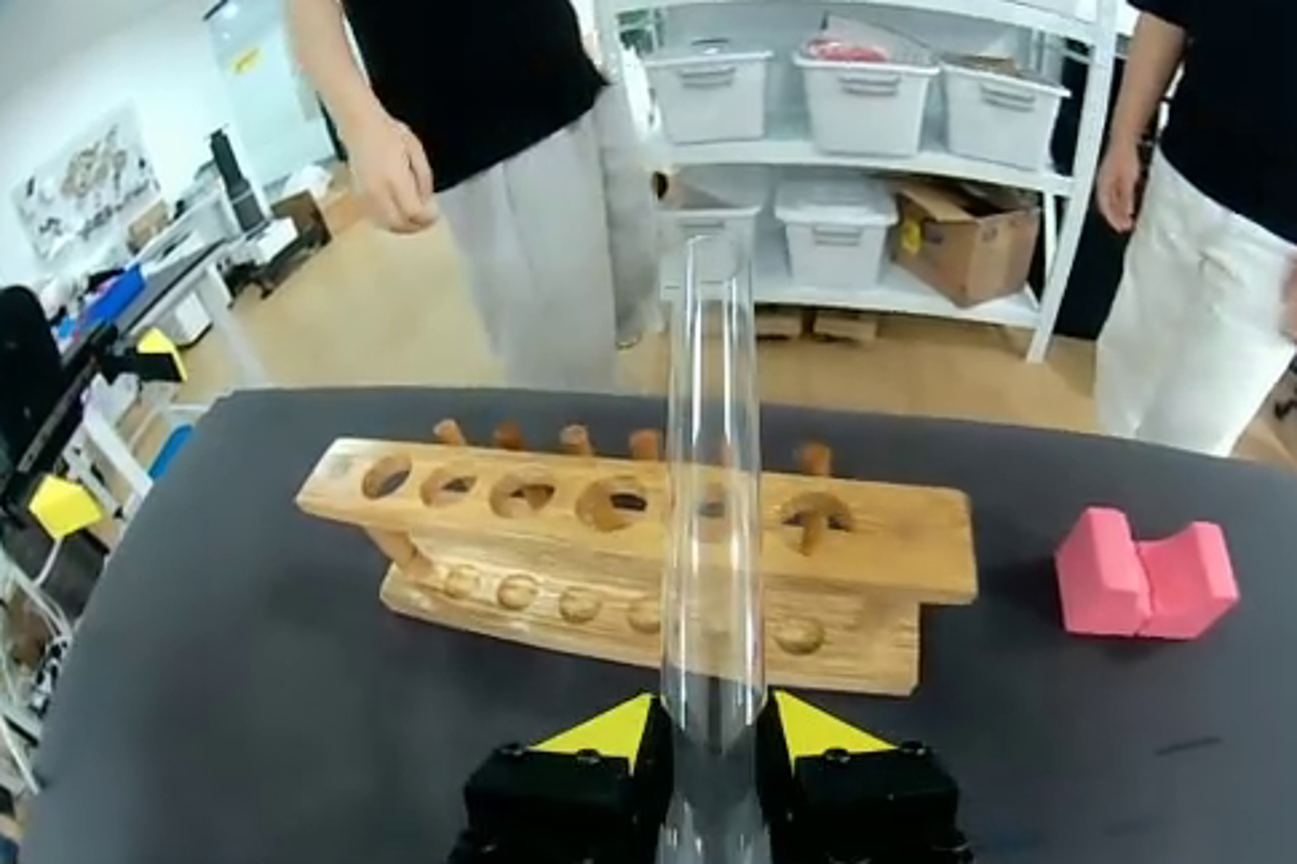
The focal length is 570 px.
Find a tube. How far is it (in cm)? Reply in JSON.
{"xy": [707, 407], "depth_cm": 12.3}
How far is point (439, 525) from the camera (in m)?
0.163
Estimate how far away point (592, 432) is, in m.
0.302
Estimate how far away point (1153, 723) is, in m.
0.180
